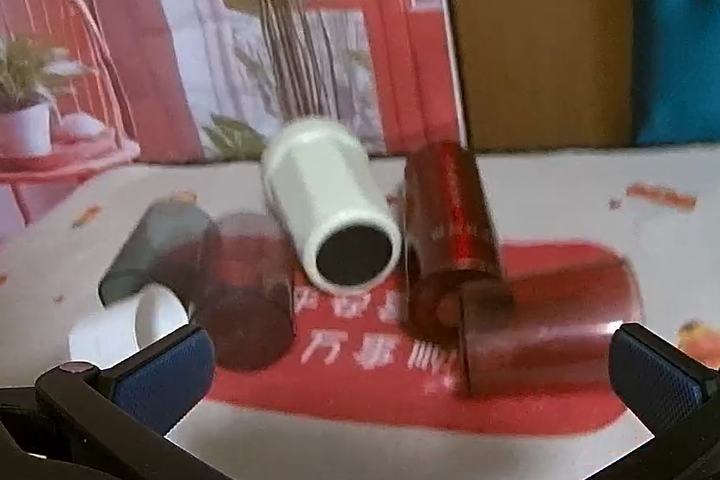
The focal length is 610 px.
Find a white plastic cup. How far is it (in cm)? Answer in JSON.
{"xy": [337, 217], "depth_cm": 38.2}
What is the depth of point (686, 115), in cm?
52.3
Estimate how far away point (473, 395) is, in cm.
31.2
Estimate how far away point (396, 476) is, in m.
0.274
